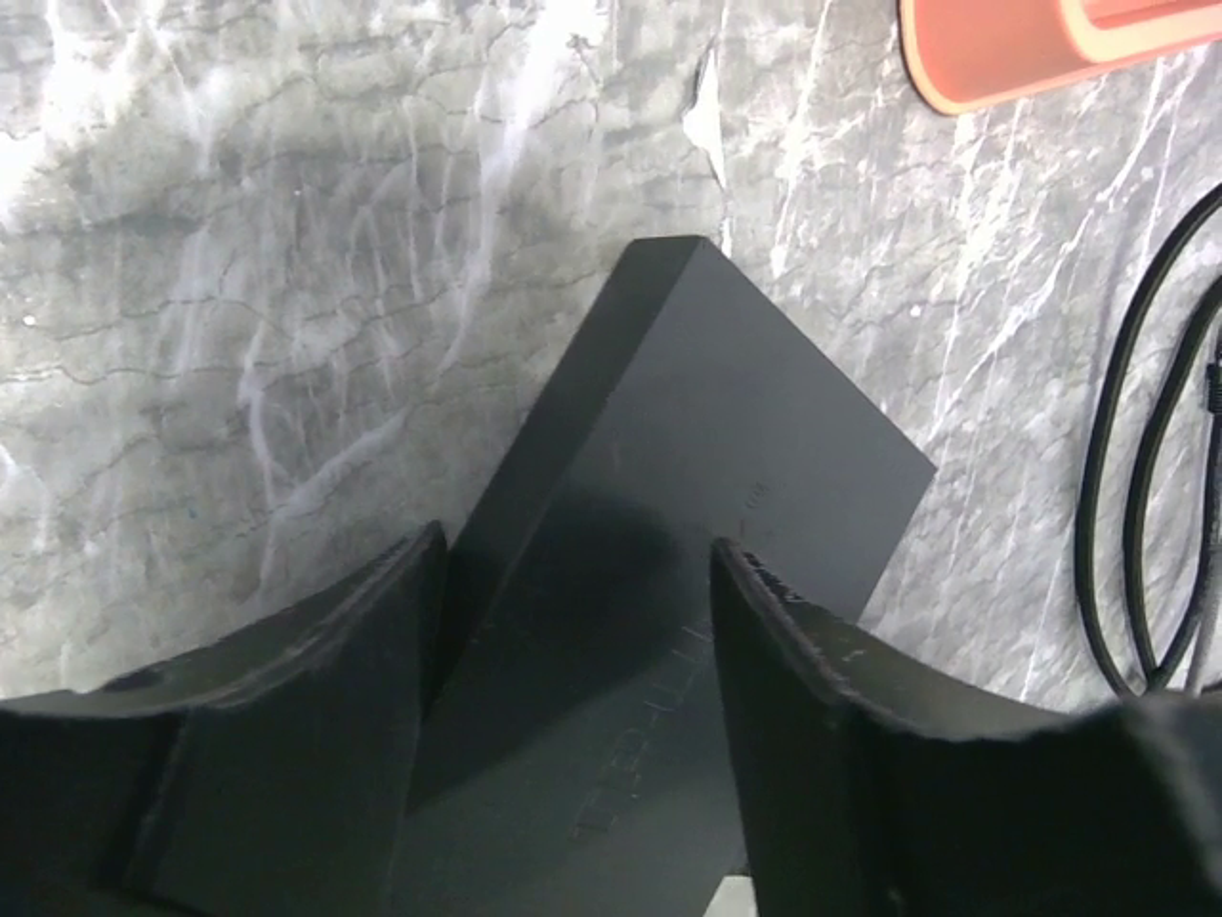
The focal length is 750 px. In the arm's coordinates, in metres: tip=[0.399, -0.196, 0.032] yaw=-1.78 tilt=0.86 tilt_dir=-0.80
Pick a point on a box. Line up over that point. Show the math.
Box: pixel (650, 497)
Where the gripper would land: (578, 552)
Offset right in the picture ≈ 0.012 m
Offset up in the picture ≈ 0.012 m
Picture right, in the arm's axes = (cos(yaw), sin(yaw)) = (cos(-1.78), sin(-1.78)) = (-0.208, -0.978)
Picture up, in the arm's axes = (-sin(yaw), cos(yaw)) = (0.978, -0.208)
Move = offset right × picture right + offset up × picture up = 0.012 × (-0.208, -0.978) + 0.012 × (0.978, -0.208) = (0.009, -0.014) m
Target = tip + move = (0.399, -0.196) + (0.009, -0.014) = (0.408, -0.210) m
Length of the move = √(0.009² + (-0.014)²) = 0.017 m
Lined up to begin with (within 0.02 m)? 0.017 < 0.02, so yes
